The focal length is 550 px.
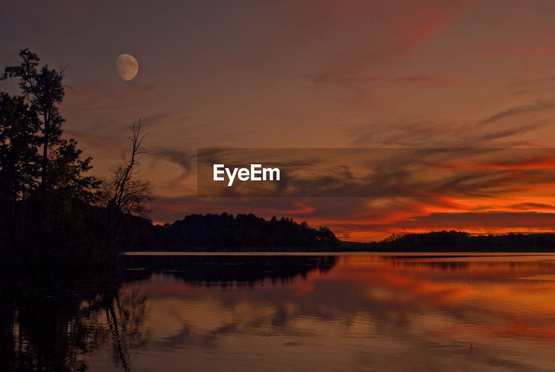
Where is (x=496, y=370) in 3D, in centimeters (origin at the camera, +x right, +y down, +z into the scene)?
(588, 495, 1467)

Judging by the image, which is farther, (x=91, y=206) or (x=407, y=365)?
(x=91, y=206)

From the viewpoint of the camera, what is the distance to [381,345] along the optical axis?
17967mm

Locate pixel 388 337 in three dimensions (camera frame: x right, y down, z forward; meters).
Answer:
(3.89, 5.31, 19.27)

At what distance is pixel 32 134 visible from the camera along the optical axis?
45.0m

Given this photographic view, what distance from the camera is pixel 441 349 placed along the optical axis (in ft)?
57.0

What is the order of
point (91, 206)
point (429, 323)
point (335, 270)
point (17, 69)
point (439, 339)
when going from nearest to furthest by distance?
point (439, 339)
point (429, 323)
point (17, 69)
point (91, 206)
point (335, 270)

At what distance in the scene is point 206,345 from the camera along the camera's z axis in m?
18.0

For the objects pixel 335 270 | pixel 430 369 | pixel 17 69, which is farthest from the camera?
pixel 335 270

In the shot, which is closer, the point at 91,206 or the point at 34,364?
the point at 34,364

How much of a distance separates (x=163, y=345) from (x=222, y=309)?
28.5 feet

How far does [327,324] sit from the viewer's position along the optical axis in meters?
22.2

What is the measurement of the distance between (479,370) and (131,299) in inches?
844

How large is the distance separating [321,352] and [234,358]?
264 centimetres

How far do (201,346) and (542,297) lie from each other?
77.1ft

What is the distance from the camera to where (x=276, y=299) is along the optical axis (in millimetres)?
31265

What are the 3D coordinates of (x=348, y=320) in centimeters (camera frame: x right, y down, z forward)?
(302, 567, 2331)

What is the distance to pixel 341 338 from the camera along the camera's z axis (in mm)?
19057

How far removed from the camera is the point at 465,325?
2206 centimetres

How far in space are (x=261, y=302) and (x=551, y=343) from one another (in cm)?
1524

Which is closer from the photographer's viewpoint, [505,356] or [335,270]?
[505,356]

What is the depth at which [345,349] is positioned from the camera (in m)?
17.4

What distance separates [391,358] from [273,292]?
64.0 feet
